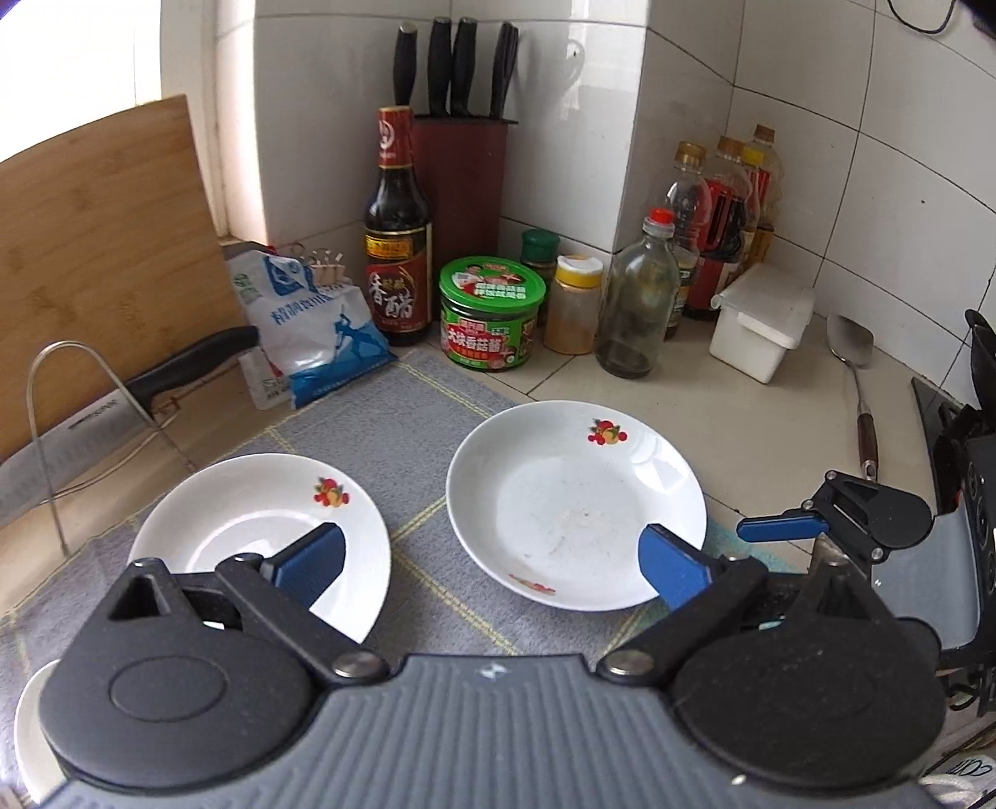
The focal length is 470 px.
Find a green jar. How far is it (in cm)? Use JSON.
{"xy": [492, 299], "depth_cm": 41.4}
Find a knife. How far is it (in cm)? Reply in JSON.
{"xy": [112, 428], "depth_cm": 27.2}
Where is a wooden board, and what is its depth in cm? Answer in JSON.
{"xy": [112, 259], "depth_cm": 25.4}
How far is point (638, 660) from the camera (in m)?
0.060
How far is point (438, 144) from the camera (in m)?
0.396
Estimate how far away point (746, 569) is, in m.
0.084
